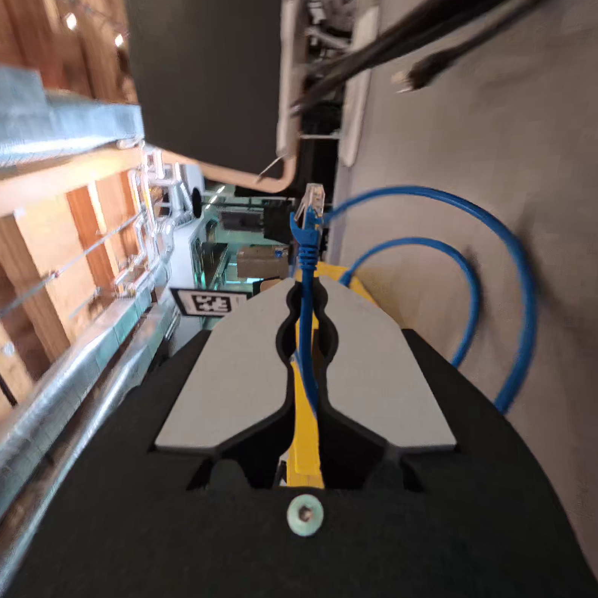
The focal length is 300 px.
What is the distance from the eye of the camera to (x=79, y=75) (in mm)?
4175

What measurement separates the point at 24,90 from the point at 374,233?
298.9 centimetres

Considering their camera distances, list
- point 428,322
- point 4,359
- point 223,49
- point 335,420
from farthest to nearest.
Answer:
point 4,359, point 223,49, point 428,322, point 335,420

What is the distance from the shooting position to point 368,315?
3.95 inches

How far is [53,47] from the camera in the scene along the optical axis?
3.249m

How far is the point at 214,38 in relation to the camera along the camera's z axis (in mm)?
514

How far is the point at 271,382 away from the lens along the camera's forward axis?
77mm

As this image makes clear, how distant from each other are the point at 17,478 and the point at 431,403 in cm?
368.2

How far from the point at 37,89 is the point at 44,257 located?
6.368 ft

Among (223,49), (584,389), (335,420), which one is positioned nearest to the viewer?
(335,420)

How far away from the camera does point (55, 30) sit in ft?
10.491

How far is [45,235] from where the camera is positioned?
3631 millimetres

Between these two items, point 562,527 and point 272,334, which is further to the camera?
point 272,334

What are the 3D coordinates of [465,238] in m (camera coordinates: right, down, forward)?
(0.122, -0.044, 0.217)

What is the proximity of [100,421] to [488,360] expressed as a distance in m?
4.329

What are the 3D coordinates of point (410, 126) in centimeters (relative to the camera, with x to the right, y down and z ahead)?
(12.1, -18.4, 32.4)

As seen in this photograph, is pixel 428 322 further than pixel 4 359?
No

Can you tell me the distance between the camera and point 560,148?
0.145 m

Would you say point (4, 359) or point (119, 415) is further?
point (4, 359)

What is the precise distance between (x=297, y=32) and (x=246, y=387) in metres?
0.546

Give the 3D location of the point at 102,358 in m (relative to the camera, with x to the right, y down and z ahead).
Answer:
(-2.312, 0.716, 3.712)

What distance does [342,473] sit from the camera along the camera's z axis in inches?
8.31

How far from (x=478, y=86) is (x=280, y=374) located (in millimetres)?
251
